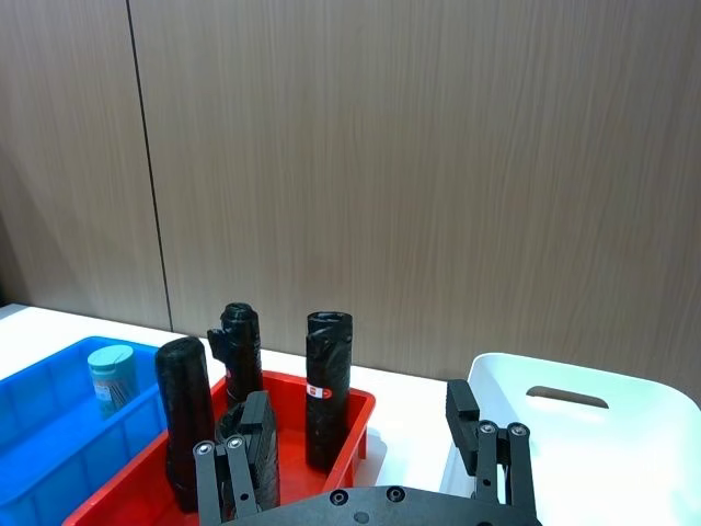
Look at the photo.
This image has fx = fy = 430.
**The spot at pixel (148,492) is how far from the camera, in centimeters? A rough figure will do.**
37

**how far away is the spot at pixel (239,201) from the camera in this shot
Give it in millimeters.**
631

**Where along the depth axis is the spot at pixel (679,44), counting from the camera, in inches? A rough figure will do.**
17

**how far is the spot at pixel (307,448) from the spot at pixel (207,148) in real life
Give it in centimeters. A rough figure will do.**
43

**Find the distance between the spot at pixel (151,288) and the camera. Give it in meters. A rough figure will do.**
0.73

